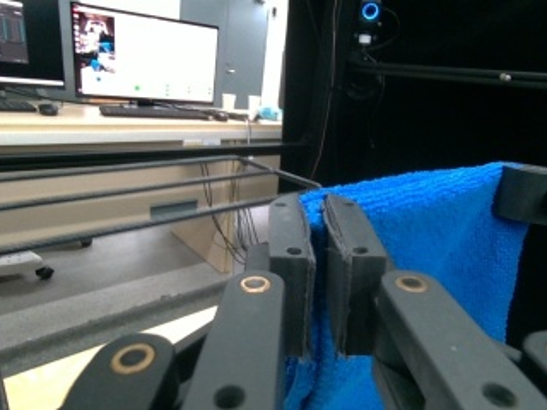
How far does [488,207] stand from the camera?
0.571 ft

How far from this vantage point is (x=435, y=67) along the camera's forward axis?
117.5 cm

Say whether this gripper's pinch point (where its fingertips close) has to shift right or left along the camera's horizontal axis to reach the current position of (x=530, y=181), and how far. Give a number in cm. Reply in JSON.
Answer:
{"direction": "right", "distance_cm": 10.6}

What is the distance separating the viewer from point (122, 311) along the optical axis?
1.475m

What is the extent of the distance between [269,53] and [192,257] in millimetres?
4144

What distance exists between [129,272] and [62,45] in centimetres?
100.4

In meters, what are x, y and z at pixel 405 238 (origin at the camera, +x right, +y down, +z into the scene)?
(0.049, 0.012, 0.137)

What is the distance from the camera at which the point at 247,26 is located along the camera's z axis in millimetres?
4964

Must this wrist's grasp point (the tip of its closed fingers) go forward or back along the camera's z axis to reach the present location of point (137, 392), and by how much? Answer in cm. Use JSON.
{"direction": "back", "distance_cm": 6.5}

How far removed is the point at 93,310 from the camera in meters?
1.462

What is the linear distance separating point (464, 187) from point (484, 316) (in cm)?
7.0

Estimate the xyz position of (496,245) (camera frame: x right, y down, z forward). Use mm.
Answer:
(109, 20, 179)

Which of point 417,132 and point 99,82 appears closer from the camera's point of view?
point 417,132

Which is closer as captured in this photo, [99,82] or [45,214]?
[45,214]

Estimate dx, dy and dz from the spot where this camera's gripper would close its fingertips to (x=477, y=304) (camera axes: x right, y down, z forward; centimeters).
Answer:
(9.1, 4.2, 6.7)

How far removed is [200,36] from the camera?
168.2 cm

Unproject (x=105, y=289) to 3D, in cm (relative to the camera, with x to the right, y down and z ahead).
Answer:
(-72.6, 36.5, 159.6)

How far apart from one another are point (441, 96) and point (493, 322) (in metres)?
1.227

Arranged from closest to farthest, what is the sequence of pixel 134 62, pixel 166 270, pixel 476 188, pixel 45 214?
1. pixel 476 188
2. pixel 45 214
3. pixel 134 62
4. pixel 166 270

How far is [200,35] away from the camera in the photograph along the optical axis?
5.513ft

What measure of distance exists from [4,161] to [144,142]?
1.829ft

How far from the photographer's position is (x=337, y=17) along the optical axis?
1322 mm

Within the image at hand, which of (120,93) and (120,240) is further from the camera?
(120,240)

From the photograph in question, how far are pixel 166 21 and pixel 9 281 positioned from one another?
51.25 inches

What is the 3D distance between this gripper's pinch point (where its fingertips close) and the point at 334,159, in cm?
144.7

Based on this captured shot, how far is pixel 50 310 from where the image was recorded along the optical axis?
56.37 inches

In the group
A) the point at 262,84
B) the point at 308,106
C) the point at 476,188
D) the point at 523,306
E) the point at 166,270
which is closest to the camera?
the point at 476,188
